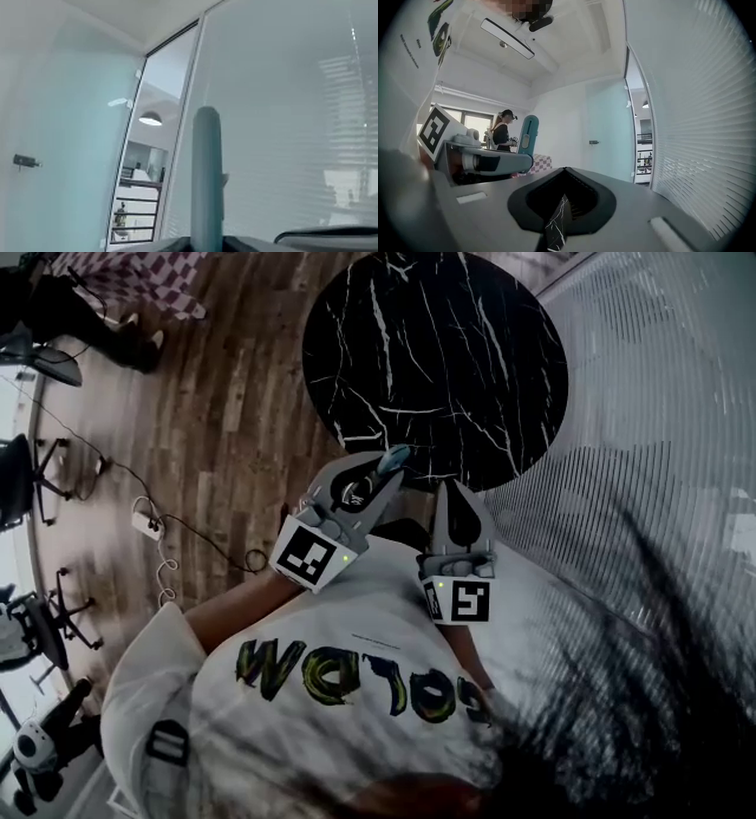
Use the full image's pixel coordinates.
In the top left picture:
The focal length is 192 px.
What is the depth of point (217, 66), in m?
1.045
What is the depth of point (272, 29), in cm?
83.9
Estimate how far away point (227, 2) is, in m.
1.140
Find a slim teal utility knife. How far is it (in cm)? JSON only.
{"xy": [206, 187], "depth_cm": 10.7}
